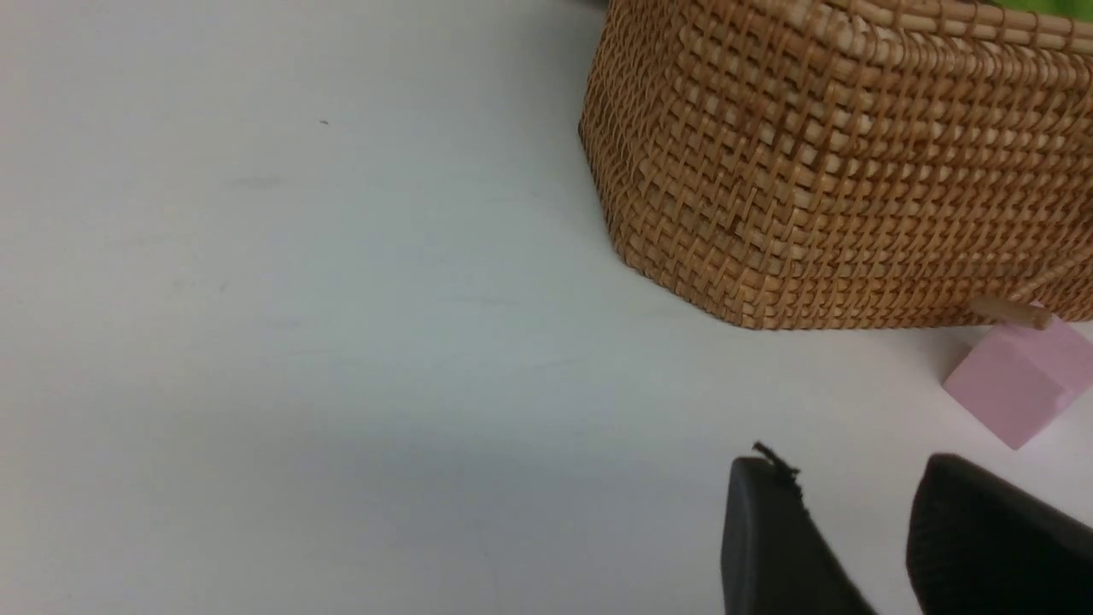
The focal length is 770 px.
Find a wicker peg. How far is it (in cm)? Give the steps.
Pixel: (1014, 313)
Edge pixels: (970, 301), (1051, 321)
Size in the image = √((1051 - 970)² + (321 - 301)²) = 83 px
True size ≈ 3.2 cm
Distance = focal length · true size / size in the image = 770 · 3.2 / 83 = 29.7 cm
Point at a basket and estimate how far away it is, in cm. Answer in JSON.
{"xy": [840, 142], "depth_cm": 24.3}
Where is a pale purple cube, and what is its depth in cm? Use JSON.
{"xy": [1022, 377], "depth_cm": 27.7}
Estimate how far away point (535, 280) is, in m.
0.297
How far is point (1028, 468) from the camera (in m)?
0.283
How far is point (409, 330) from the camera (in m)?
0.265
